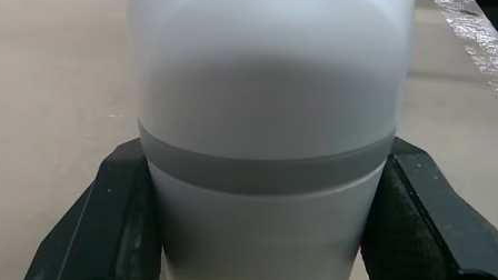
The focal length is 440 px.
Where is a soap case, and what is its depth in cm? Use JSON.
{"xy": [266, 139], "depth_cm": 6.1}
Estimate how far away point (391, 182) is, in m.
0.072
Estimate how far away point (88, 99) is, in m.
0.202
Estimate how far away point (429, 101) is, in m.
0.224
